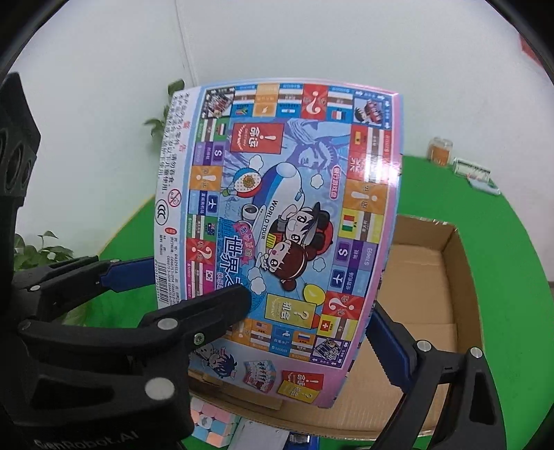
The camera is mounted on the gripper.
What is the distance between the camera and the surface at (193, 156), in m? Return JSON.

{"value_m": 0.097}

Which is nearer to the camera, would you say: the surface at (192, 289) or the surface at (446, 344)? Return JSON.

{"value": "surface at (192, 289)"}

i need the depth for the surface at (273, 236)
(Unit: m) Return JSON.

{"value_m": 0.094}

